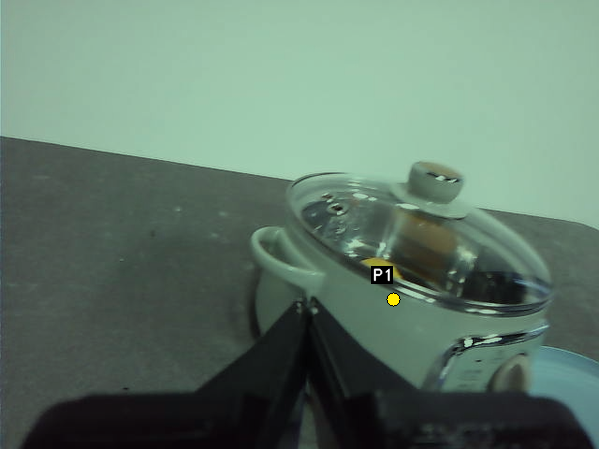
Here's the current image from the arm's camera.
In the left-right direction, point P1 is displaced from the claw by 5.7 centimetres right.
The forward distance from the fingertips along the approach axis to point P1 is 13.0 centimetres.
